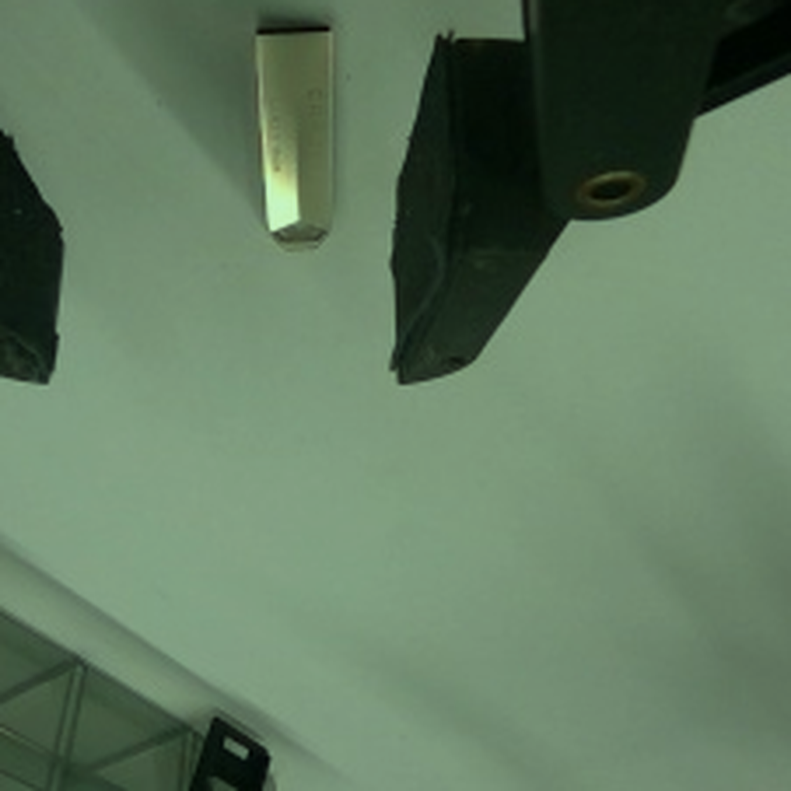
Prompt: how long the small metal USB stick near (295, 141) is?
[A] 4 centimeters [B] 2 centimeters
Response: [A] 4 centimeters

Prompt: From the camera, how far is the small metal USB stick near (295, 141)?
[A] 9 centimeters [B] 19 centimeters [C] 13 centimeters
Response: [C] 13 centimeters

